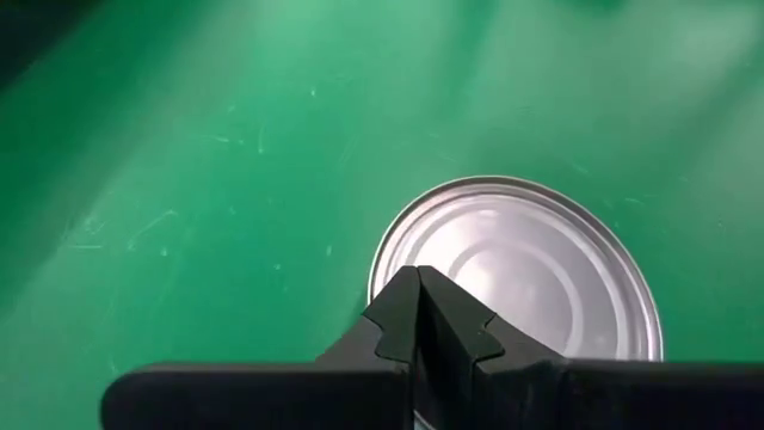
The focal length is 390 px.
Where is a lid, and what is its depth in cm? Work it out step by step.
Pixel: (497, 231)
Opposite edges: (393, 224), (652, 299)
Size in the image = √((652 − 393)² + (299 − 224)²) = 270 px
Physical size ≈ 8.5 cm
Distance = focal length × physical size / size in the image = 390 × 8.5 / 270 = 12.3 cm
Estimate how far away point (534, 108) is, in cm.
18.2
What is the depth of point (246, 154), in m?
0.154
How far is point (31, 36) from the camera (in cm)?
16.9
